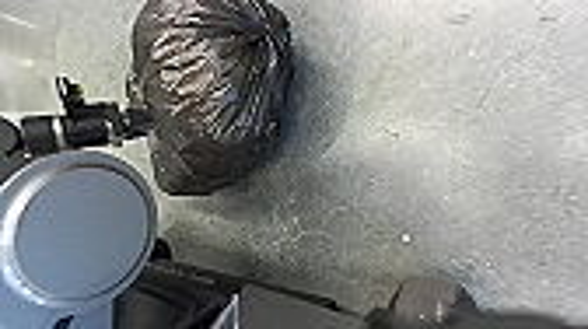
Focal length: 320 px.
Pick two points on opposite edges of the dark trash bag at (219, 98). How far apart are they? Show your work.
True size ≈ 20.2 cm
Endpoints: (138, 98), (285, 98)
Size in the image = 285 − 138 = 147 px
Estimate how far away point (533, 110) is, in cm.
32.8
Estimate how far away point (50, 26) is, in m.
1.033
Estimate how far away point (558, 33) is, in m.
0.314
